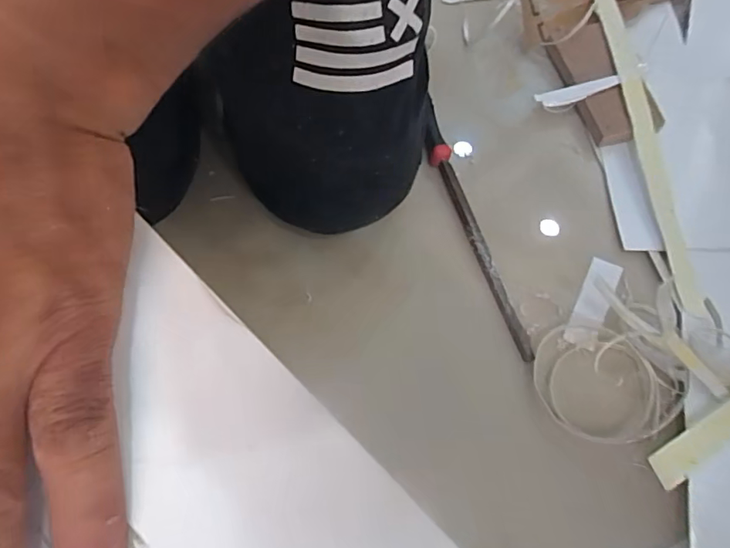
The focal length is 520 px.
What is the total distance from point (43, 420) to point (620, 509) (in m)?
0.388

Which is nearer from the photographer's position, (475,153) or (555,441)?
(555,441)

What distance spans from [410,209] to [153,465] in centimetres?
37.6

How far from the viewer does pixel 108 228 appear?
13.8cm

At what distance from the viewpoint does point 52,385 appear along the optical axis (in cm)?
11.9

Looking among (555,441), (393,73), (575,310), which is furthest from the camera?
(575,310)

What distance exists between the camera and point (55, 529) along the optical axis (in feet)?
0.387

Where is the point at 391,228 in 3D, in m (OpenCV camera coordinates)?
(0.024, -0.041, 0.465)

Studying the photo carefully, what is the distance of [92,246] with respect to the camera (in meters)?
0.133

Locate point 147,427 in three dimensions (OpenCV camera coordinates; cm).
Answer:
(-5.7, 4.0, 13.6)

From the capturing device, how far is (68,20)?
13.4 cm

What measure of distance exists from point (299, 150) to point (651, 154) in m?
0.329

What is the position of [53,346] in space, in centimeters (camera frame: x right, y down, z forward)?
(-7.3, 1.7, 12.1)

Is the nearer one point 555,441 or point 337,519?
point 337,519

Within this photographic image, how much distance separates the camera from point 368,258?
46.3cm

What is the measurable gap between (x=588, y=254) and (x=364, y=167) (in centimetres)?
24.1

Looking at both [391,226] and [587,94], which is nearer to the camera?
[391,226]

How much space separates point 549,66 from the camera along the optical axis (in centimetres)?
58.0

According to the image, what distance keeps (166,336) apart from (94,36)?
0.273 feet

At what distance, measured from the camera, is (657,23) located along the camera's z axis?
55.3 cm

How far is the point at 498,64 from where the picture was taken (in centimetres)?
59.0

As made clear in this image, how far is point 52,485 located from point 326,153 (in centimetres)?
28.9

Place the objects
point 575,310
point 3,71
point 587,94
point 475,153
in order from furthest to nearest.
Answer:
point 475,153 > point 587,94 > point 575,310 > point 3,71
